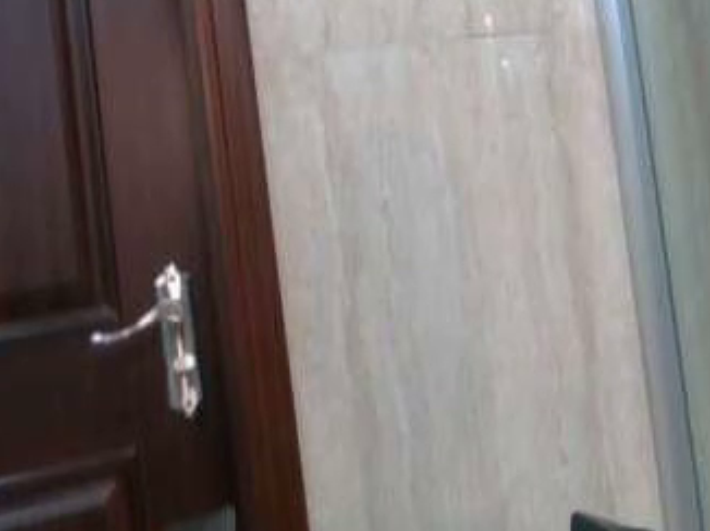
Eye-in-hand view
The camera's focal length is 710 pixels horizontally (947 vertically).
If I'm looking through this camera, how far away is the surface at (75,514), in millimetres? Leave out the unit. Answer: 872
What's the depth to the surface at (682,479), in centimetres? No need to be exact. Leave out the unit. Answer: 92
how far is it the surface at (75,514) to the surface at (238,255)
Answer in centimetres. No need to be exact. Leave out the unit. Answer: 32
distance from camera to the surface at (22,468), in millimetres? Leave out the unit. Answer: 864
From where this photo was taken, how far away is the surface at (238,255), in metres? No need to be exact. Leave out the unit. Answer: 0.84
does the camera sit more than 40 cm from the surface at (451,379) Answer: Yes
